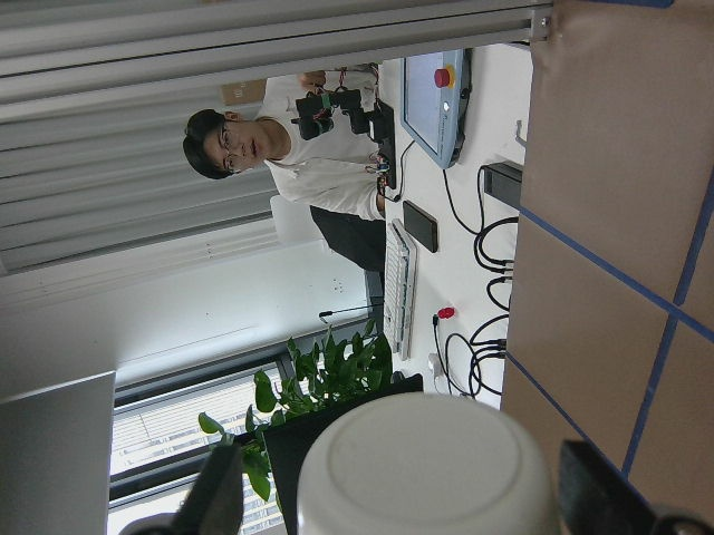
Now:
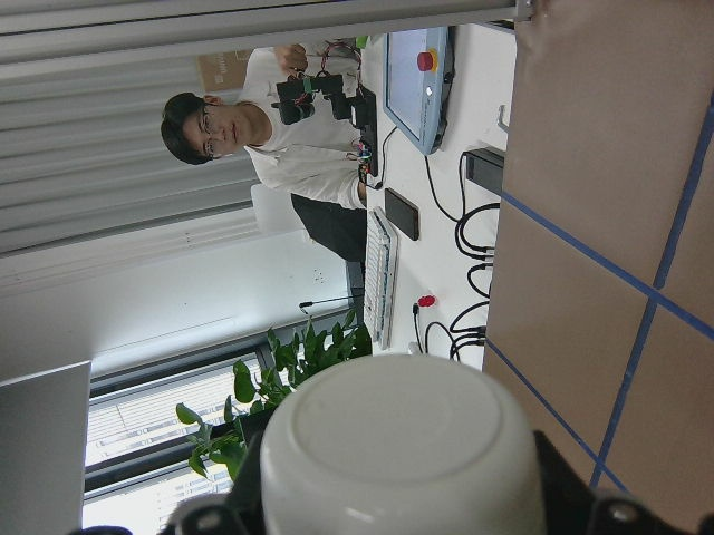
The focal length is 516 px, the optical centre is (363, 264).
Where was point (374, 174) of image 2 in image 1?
[392, 187]
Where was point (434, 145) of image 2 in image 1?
[452, 159]
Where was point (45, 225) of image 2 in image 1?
[71, 238]
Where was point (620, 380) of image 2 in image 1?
[642, 396]
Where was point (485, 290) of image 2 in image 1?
[505, 303]
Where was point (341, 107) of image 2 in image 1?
[360, 121]
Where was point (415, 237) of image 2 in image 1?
[434, 250]
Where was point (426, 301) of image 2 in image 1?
[446, 313]
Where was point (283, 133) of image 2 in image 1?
[302, 147]
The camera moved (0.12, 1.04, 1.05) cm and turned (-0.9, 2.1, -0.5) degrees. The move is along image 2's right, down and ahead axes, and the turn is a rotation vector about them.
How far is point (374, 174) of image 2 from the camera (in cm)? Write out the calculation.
Match in image 1: (392, 187)
Lens distortion: small
With the camera's turn undone = (392, 187) rotated by (0.9, -2.1, 0.5) degrees = (374, 179)
Disparity in y = 179 - 174 = 5 px, too small to triangulate
Depth: about 123.8 cm
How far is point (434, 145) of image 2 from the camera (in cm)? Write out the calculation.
Match in image 1: (452, 159)
Lens distortion: small
With the camera's turn undone = (452, 159) rotated by (0.9, -2.1, 0.5) degrees = (434, 152)
Disparity in y = 152 - 145 = 7 px, too small to triangulate
Depth: about 89.9 cm
